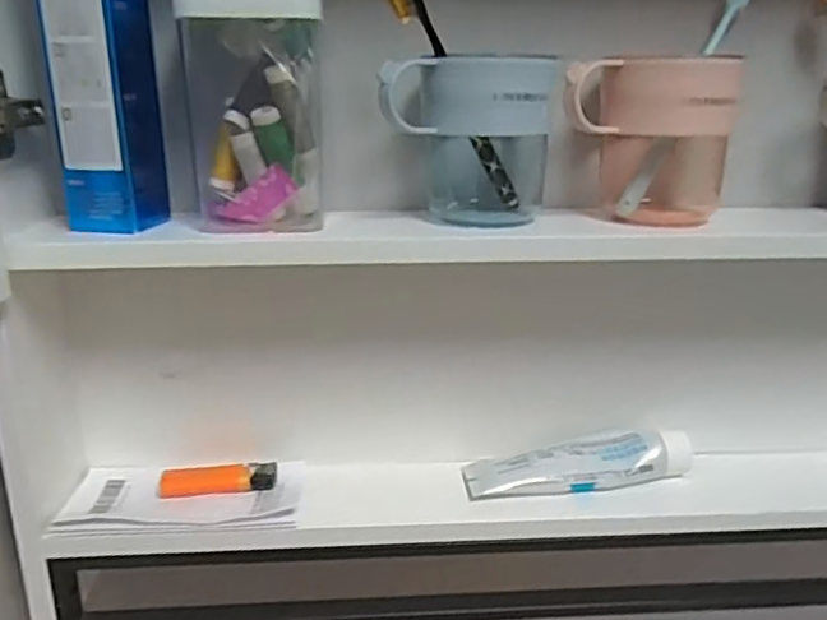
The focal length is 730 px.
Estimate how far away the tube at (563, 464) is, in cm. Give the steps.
Edge pixels: (466, 488), (691, 444)
Physical size ≈ 16.7 cm
Size in the image = √((691 - 466)² + (488 - 444)²) = 229 px
Depth = focal length · physical size / size in the image = 730 · 16.7 / 229 = 53.2 cm
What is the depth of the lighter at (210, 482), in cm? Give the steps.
Edge pixels: (158, 484), (277, 475)
Physical size ≈ 8.5 cm
Size in the image = √((277 - 158)² + (484 - 475)²) = 119 px
Depth = focal length · physical size / size in the image = 730 · 8.5 / 119 = 52.1 cm
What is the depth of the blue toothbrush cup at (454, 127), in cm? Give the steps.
Edge pixels: (378, 93), (556, 93)
Physical size ≈ 11.5 cm
Size in the image = 556 - 378 = 178 px
Depth = focal length · physical size / size in the image = 730 · 11.5 / 178 = 47.2 cm
